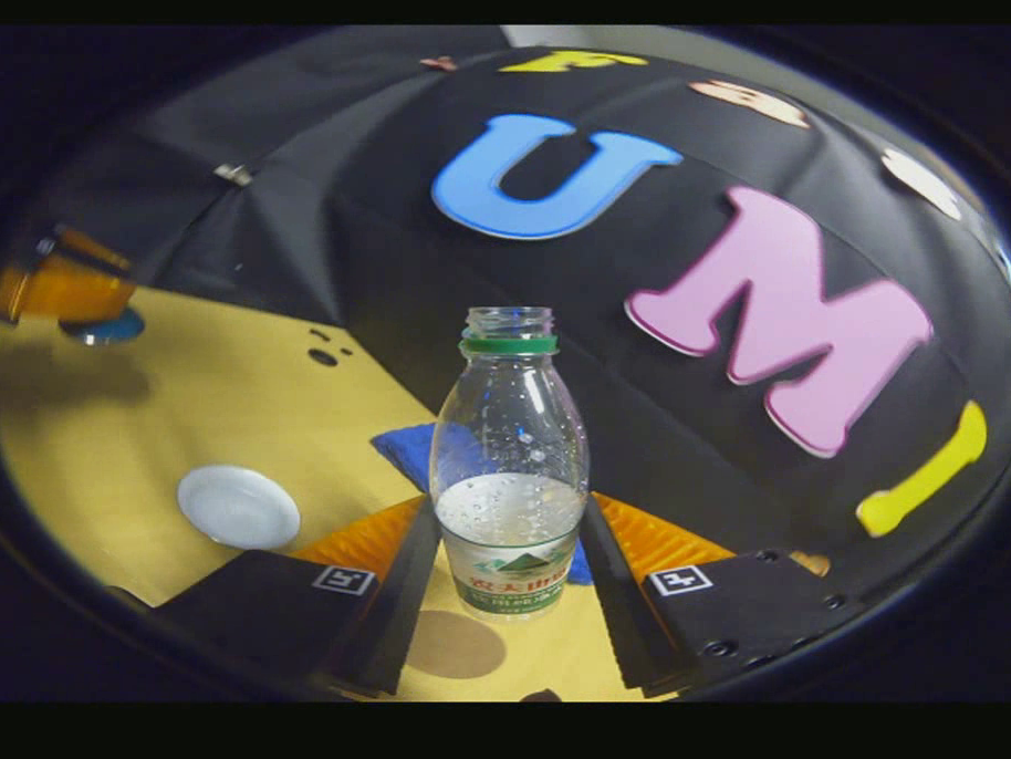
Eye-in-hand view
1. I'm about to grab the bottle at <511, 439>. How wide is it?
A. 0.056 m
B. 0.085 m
A.
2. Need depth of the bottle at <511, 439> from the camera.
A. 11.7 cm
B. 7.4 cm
A.
